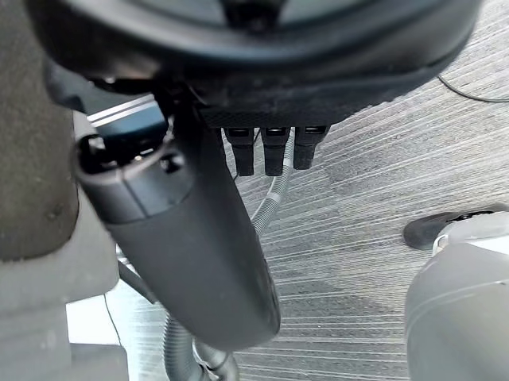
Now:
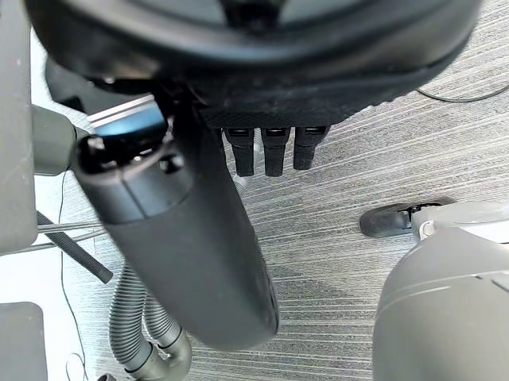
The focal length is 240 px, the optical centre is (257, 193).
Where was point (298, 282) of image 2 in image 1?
[339, 298]
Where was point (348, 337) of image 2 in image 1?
[398, 356]
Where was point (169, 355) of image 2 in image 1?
[218, 377]
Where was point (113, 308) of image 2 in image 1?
[166, 333]
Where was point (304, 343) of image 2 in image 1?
[349, 362]
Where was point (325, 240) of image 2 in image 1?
[366, 254]
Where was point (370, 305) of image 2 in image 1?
hidden
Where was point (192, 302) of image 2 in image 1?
on the gripper
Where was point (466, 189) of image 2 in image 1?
out of view
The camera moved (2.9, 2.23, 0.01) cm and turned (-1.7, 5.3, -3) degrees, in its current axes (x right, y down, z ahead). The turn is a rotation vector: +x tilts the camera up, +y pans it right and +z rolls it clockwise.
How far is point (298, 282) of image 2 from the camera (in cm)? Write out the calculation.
Same point in image 1: (339, 298)
Lens distortion: small
Without the rotation = (339, 298) rotated by (1.7, -5.3, 3) degrees = (309, 290)
Parallax in x = 309 − 298 = 11 px
Pixels from centre = 309 − 257 = 52 px
Depth = (focal length × move right − pixels from centre × move ahead) / parallax = (240 × 2.9 − 52 × 0.01) / 11 = (696 − 0.52) / 11 = 695.48 / 11 = 63.2 cm
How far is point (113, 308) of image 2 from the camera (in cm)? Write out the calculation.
Same point in image 1: (166, 333)
Lens distortion: small
Without the rotation = (166, 333) rotated by (1.7, -5.3, 3) degrees = (134, 324)
Parallax in x = 134 − 113 = 21 px
Pixels from centre = 134 − 257 = -123 px
Depth = (focal length × move right − pixels from centre × move ahead) / parallax = (240 × 2.9 − (-123) × 0.01) / 21 = (696 − (-1.23)) / 21 = 697.23 / 21 = 33.2 cm
